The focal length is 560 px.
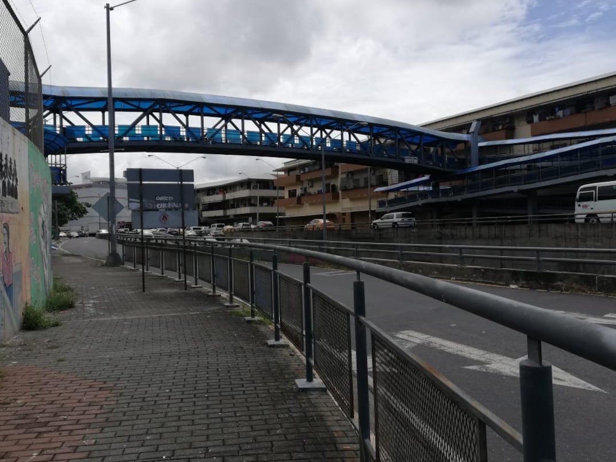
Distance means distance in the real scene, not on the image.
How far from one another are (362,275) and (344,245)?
2606 centimetres

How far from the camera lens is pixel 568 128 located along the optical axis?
50.6 m

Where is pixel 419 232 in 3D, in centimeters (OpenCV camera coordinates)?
(690, 7, 3462)

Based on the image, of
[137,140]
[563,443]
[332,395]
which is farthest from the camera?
[137,140]

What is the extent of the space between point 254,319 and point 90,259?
76.8 feet

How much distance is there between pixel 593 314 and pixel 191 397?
7.44 m

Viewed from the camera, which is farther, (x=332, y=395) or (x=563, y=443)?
(x=332, y=395)

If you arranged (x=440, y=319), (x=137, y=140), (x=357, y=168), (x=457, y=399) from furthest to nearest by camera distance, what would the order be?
(x=357, y=168) > (x=137, y=140) > (x=440, y=319) > (x=457, y=399)

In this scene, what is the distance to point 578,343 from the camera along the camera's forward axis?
1.24 meters

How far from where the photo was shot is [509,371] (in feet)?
18.2

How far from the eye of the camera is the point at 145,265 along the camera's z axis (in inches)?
772

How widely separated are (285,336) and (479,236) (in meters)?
25.7

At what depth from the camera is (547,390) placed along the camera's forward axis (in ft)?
4.54

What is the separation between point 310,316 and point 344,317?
4.24ft

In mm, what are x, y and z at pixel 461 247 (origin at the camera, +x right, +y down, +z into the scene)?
(4249, 461, 15480)

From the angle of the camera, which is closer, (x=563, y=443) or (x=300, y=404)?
(x=563, y=443)

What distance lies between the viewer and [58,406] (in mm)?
4752

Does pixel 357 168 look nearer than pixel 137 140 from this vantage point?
No

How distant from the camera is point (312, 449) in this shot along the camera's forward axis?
3.80 m

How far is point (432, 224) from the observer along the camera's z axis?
5163 centimetres

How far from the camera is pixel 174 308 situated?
10215 millimetres

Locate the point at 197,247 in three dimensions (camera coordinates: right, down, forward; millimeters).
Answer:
(-2633, 397, 13456)

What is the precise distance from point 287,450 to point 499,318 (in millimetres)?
2602
